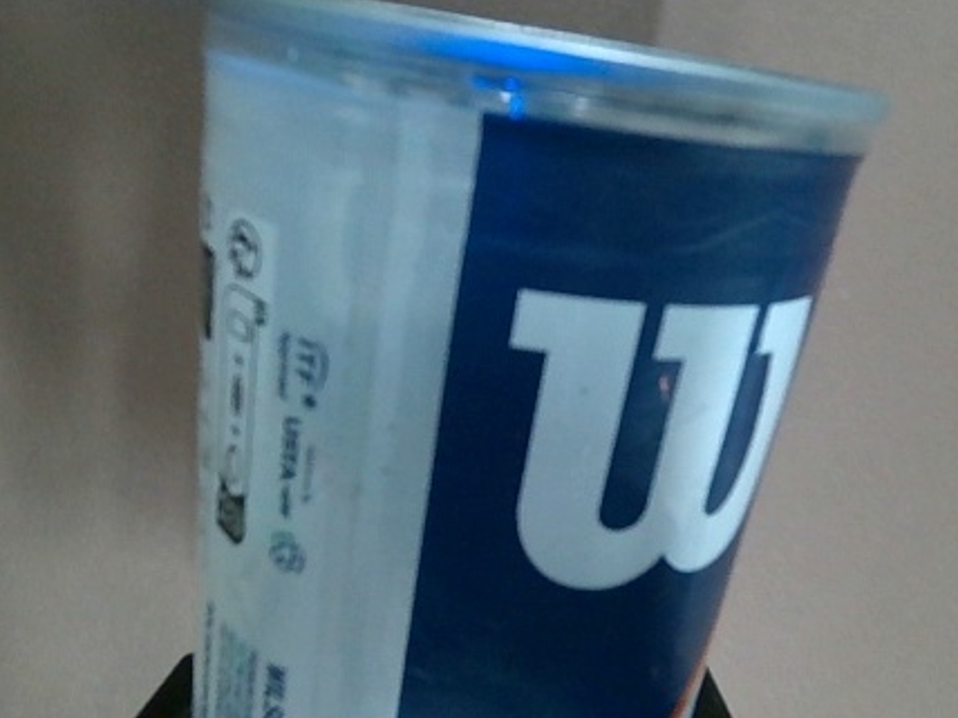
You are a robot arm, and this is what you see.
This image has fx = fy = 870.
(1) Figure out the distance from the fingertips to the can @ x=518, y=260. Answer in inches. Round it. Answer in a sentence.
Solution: The can @ x=518, y=260 sits 4 inches from the gripper's fingertips.
